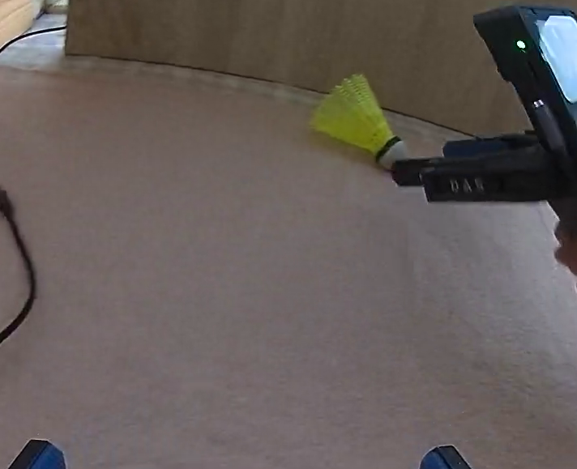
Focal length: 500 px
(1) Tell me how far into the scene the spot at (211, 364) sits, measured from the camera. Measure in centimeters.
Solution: around 23.4 centimeters
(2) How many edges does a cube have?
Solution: Twelve edges
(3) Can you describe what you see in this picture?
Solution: A yellow shuttlecock lies on a brownish surface near a wooden panel, with a black gripper-like device at the right, dark cables at the left, and two blue fingertips at the bottom edge.
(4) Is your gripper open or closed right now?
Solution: My gripper looks open, with its two blue-tipped fingers far apart at the bottom of the view.
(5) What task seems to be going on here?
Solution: Picking up or handling a shuttlecock
